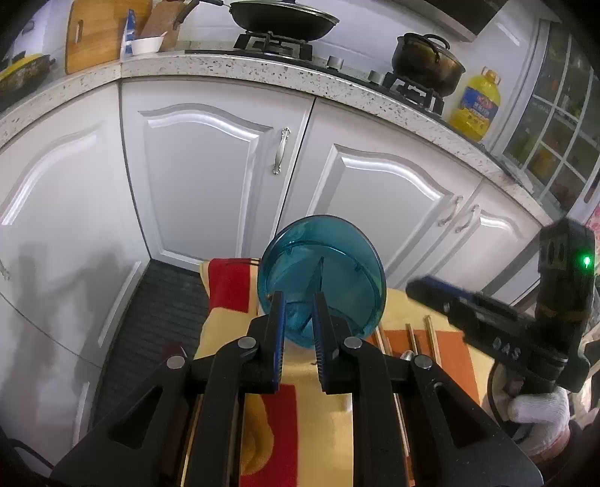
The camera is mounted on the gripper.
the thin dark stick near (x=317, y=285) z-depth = 23.7 centimeters.
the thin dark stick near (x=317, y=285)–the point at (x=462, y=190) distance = 47.7 centimeters.
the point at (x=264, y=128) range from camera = 41.0 centimeters.
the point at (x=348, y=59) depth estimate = 67.7 centimeters.
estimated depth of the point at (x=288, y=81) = 32.0 centimeters.
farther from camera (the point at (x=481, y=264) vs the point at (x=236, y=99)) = The point at (x=481, y=264).
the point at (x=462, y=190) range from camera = 45.1 centimeters.
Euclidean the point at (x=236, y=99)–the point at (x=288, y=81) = 11.0 centimeters.
